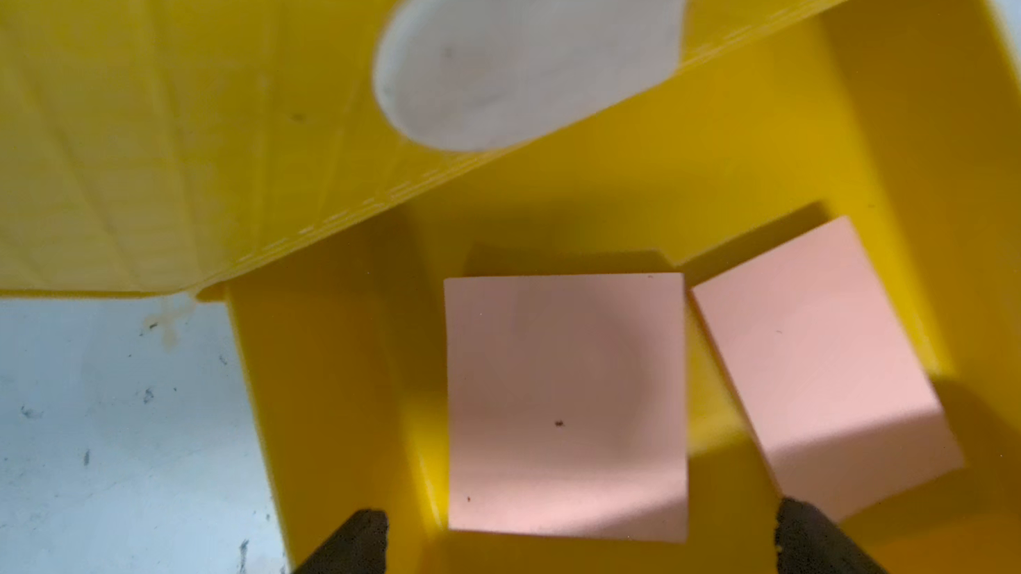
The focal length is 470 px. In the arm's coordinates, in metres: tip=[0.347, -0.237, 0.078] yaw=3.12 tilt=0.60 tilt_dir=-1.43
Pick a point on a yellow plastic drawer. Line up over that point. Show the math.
Yellow plastic drawer: at (867, 116)
Where the gripper would land: (601, 435)
Offset right in the picture ≈ 0.085 m
Offset up in the picture ≈ 0.095 m
Picture right, in the arm's axes = (cos(yaw), sin(yaw)) = (cos(3.12), sin(3.12)) = (-1.000, 0.022)
Picture up, in the arm's axes = (-sin(yaw), cos(yaw)) = (-0.022, -1.000)
Move = offset right × picture right + offset up × picture up = 0.085 × (-1.000, 0.022) + 0.095 × (-0.022, -1.000) = (-0.087, -0.093) m
Goal = tip + move = (0.347, -0.237) + (-0.087, -0.093) = (0.260, -0.330) m
Distance to move = √((-0.087)² + (-0.093)²) = 0.127 m
Lined up before the move (within 0.02 m)? 0.127 ≥ 0.02, so no
